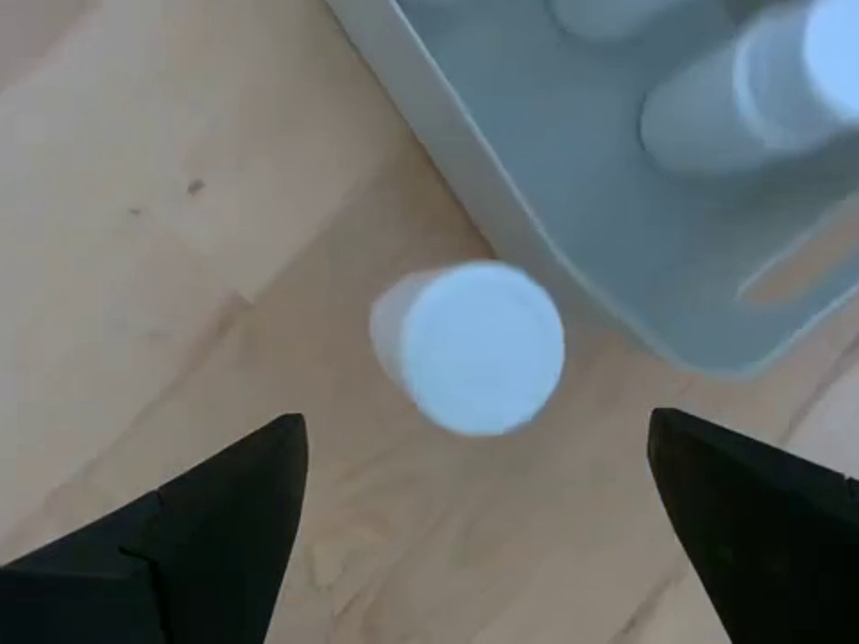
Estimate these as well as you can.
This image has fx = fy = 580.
Input: How far should the end effector advance along its axis to be level with the bottle located at <813, 77>? A rough figure will do.
Output: About 62 millimeters, forward only.
Input: How far should the end effector advance along its axis to be level with the round cap located at <482, 330>? A rough figure will do.
Output: About 19 millimeters, forward only.
Input: how far to strafe and how far to raise or lower to aim at the round cap located at <482, 330>
A rough figure will do.
Output: It needs 3 millimeters right and 13 millimeters up.
Input: Looking at the image, how far left or right of the fingertips is the bottle located at <813, 77>? A rough figure will do.
Output: Maybe 89 millimeters right.
